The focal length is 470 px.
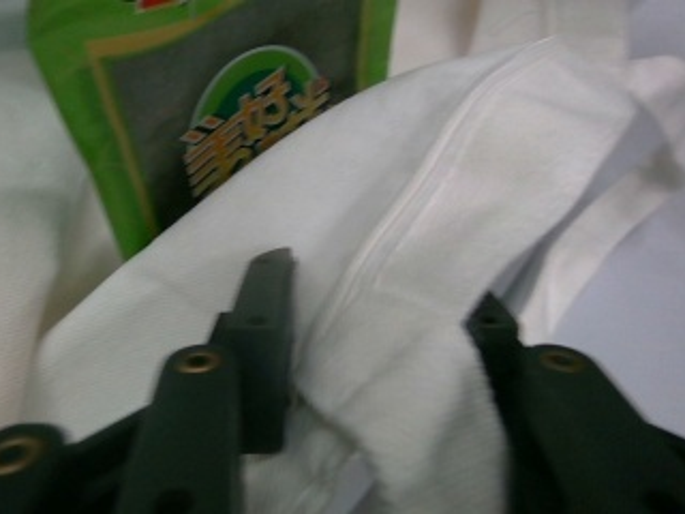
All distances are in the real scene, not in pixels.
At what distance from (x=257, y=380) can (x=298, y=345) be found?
0.013 meters

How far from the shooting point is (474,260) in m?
0.084

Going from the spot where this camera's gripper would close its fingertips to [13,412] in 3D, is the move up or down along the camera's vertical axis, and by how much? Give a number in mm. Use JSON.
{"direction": "down", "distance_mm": 26}

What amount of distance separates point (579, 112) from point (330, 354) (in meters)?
0.078

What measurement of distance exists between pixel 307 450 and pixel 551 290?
0.611 feet

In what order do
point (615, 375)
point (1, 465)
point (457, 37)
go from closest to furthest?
point (1, 465)
point (615, 375)
point (457, 37)

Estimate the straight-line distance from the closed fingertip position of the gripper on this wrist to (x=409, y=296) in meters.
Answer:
0.034

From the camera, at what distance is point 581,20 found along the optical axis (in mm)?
218

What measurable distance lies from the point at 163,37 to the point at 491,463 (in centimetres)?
10.3

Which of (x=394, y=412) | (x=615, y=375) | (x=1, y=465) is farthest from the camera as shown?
(x=615, y=375)

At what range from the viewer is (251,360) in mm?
70

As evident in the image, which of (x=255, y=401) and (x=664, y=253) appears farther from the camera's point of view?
(x=664, y=253)

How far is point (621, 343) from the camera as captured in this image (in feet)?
0.755

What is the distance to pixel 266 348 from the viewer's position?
0.070 meters

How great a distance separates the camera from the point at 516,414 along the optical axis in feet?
0.220

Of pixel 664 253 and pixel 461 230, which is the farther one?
pixel 664 253

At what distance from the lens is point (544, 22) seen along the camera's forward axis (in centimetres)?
22.8

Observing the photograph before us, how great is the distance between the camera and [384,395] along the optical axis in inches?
2.83

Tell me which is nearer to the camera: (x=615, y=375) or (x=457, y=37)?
(x=615, y=375)

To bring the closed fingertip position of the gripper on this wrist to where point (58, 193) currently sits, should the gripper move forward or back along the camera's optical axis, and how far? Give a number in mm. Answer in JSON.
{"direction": "forward", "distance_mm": 21}

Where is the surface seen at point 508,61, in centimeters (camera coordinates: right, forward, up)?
(3.7, 10.8, 4.4)

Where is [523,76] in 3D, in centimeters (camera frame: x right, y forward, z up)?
(4.0, 10.6, 4.0)

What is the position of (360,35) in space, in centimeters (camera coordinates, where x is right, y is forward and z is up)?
(0.6, 14.7, 7.0)

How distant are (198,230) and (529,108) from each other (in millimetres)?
75

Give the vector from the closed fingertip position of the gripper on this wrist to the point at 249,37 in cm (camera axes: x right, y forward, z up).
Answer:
(-2.5, 0.4, 6.4)

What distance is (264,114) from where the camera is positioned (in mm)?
136

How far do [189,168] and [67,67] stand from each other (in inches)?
1.61
